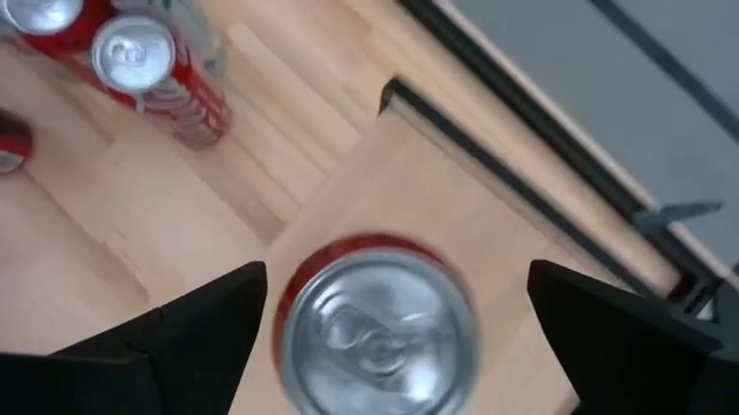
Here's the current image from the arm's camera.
Operator: When you look at this picture and think about how far things are from the camera, which would you say is nearer, the spot at pixel 204,314 or the spot at pixel 685,148?
[1] the spot at pixel 204,314
[2] the spot at pixel 685,148
Robot: [1] the spot at pixel 204,314
Operator: Estimate how far from the lens the spot at pixel 288,89 is.
[1] 220 mm
[2] 383 mm
[3] 126 mm
[4] 73 mm
Robot: [2] 383 mm
Operator: depth of the spot at pixel 684,60
[1] 1199 mm
[2] 560 mm
[3] 262 mm
[4] 2566 mm
Robot: [1] 1199 mm
